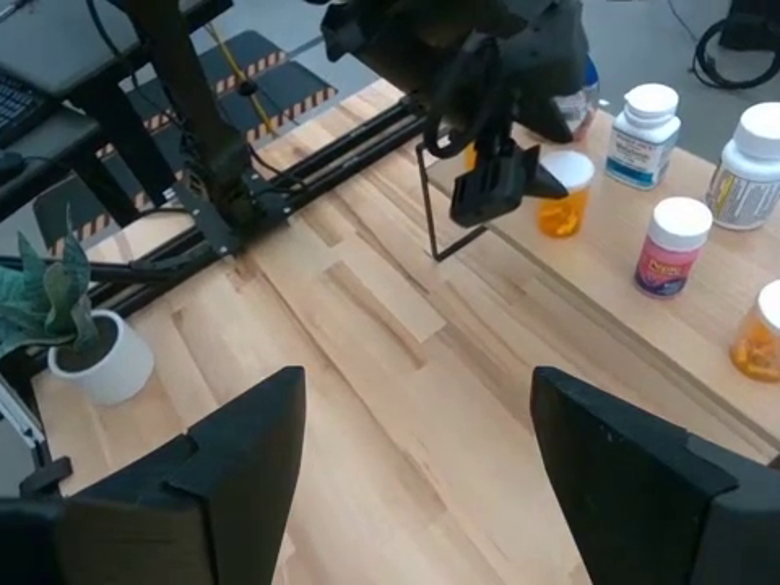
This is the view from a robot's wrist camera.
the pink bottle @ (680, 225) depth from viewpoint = 36.9 centimeters.
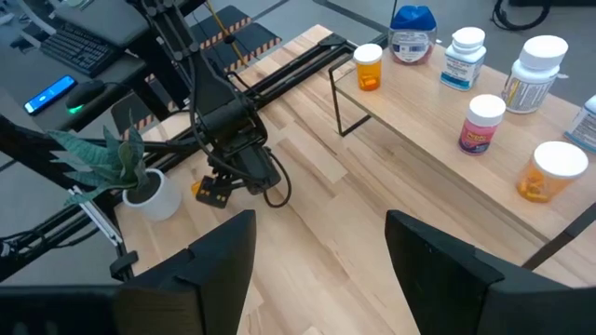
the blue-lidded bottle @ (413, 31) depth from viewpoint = 48.4 centimeters.
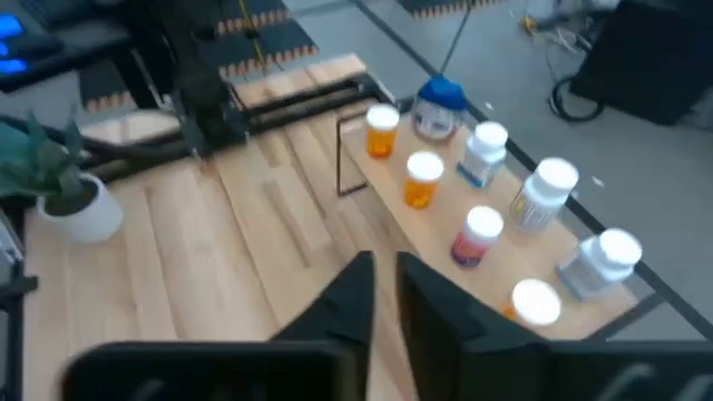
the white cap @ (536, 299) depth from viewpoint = 34.7 centimeters.
